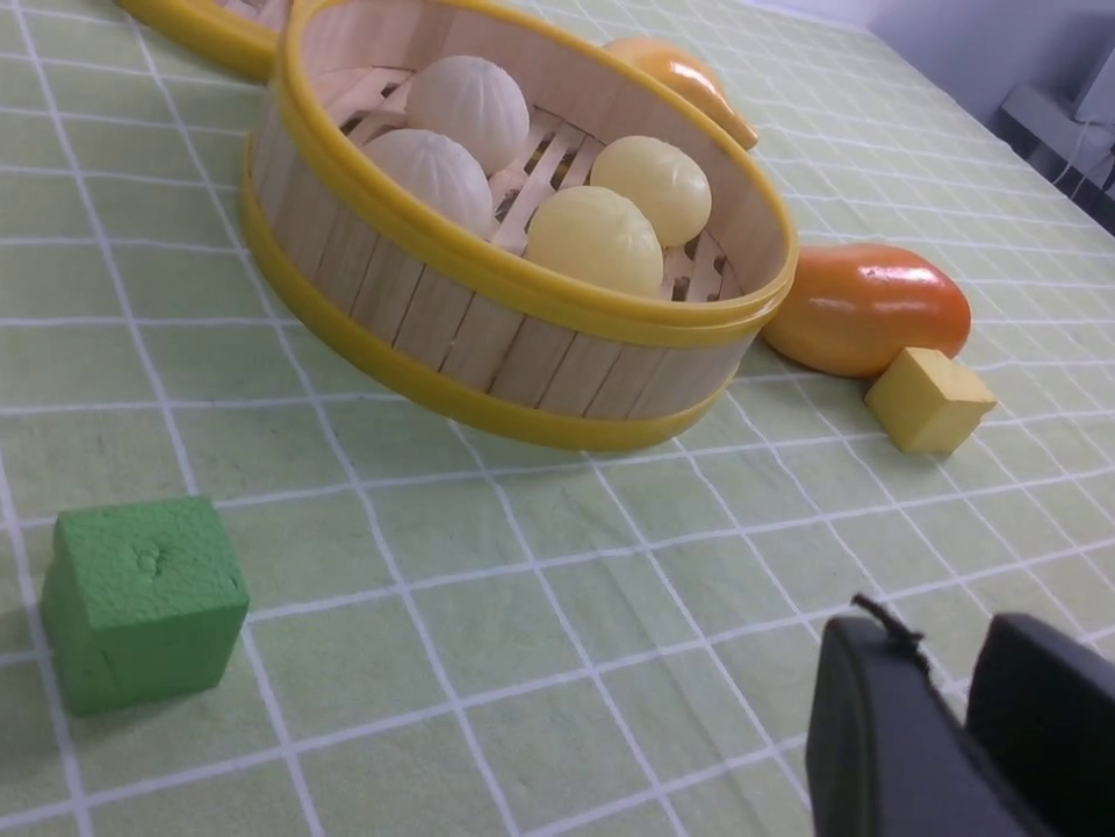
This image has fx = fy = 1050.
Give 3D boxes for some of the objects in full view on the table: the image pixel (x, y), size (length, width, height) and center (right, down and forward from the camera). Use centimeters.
- green block: [145, 602]; [3.6, 3.5, 3.4]; [-9.8, 4.5, 24.2] cm

